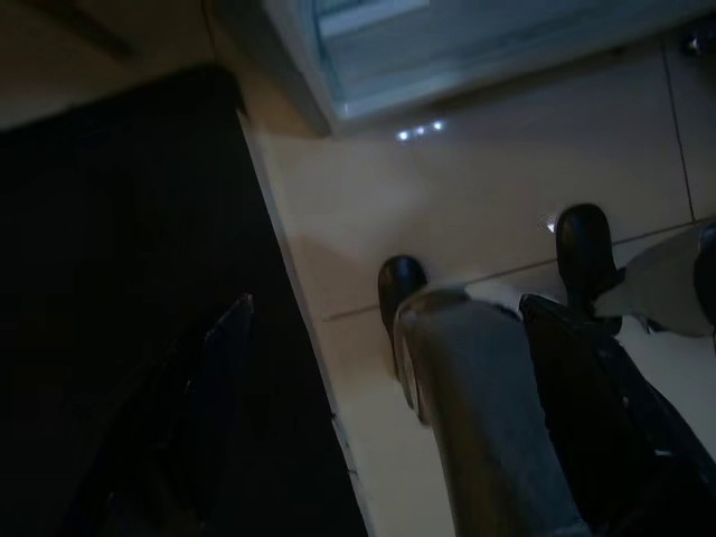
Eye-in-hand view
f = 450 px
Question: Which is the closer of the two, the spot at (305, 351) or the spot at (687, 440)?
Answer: That would be the spot at (687, 440).

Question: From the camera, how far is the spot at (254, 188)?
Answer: About 61.9 centimetres from the camera.

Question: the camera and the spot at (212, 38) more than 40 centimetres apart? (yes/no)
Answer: yes

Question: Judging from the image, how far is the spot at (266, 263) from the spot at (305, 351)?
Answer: The distance is about 14.0 centimetres.

